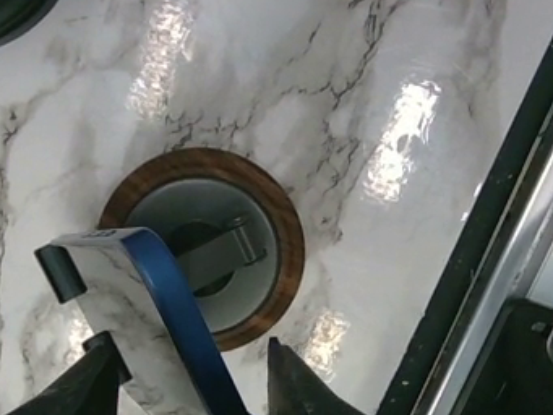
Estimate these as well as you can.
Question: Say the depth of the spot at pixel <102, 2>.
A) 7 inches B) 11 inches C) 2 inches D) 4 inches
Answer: B

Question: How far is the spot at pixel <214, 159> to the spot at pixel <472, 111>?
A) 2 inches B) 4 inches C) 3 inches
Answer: B

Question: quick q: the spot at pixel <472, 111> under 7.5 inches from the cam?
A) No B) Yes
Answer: A

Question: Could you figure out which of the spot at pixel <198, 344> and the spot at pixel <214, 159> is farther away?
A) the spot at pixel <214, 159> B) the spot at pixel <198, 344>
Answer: A

